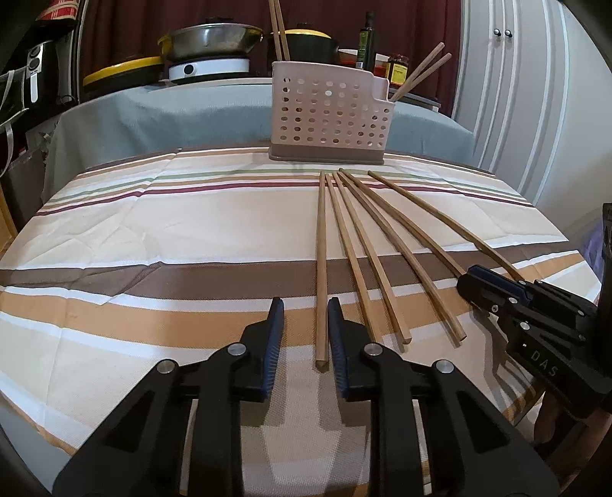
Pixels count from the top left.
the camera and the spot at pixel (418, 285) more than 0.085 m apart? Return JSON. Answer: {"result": true}
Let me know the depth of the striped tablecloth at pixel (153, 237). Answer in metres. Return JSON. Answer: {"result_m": 0.169}
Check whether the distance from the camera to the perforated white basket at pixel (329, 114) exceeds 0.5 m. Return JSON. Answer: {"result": false}
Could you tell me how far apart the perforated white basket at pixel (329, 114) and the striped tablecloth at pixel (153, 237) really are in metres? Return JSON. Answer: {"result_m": 0.265}
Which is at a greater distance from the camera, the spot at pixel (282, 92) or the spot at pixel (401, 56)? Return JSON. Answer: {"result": "spot at pixel (401, 56)"}
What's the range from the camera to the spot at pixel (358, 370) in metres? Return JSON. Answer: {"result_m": 0.072}
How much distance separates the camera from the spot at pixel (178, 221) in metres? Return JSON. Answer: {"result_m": 0.189}
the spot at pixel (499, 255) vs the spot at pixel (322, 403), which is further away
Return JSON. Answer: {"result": "spot at pixel (499, 255)"}
